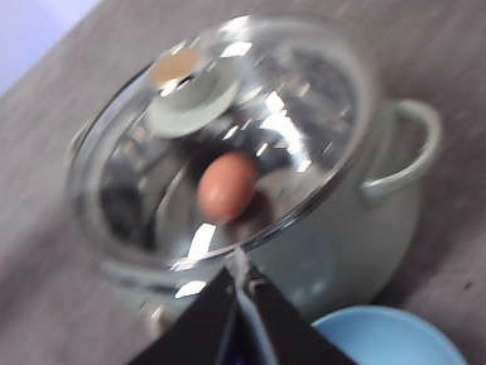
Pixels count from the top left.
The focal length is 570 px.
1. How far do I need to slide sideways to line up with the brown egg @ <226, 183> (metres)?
0.010 metres to the left
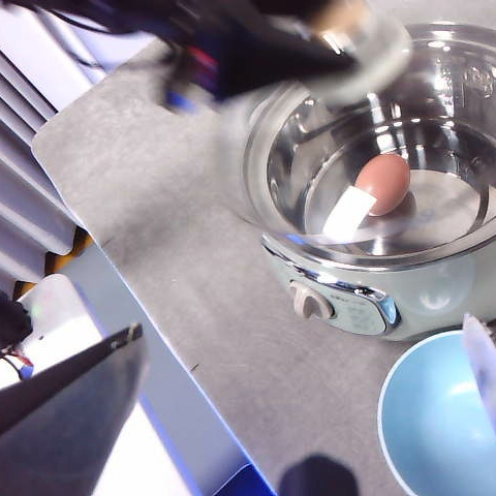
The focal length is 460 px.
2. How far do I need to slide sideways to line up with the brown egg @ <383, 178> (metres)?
0.060 metres to the right
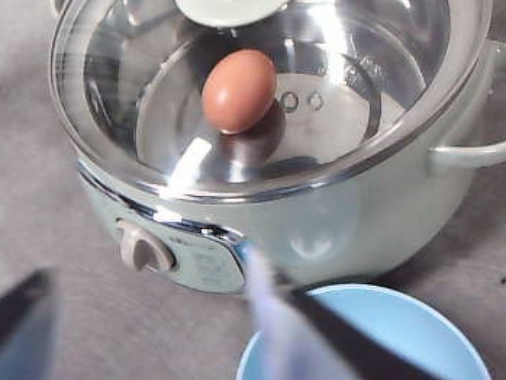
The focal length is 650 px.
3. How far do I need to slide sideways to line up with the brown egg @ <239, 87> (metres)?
0.050 metres to the right
